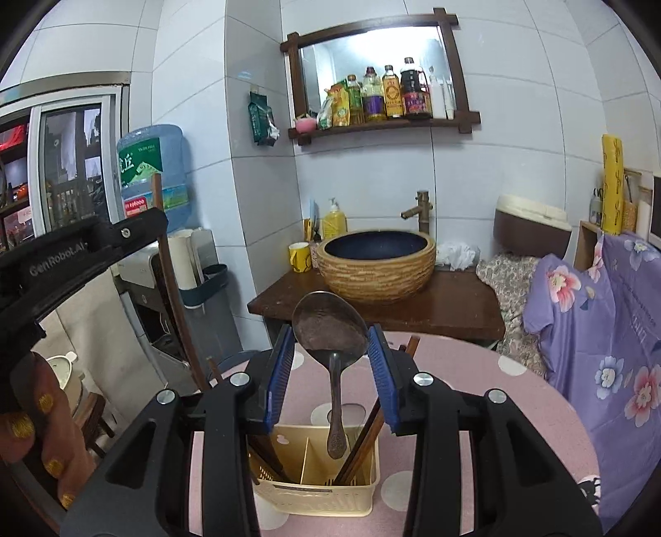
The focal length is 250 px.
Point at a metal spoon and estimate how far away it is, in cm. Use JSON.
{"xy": [329, 329], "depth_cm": 13.2}
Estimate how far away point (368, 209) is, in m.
1.017
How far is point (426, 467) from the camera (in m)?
0.043
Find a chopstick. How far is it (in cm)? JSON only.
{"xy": [375, 422], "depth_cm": 19.3}
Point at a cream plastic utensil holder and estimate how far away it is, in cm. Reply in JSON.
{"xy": [299, 446], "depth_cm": 22.6}
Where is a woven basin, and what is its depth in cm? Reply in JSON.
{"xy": [375, 265], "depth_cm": 63.5}
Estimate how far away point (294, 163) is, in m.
1.044
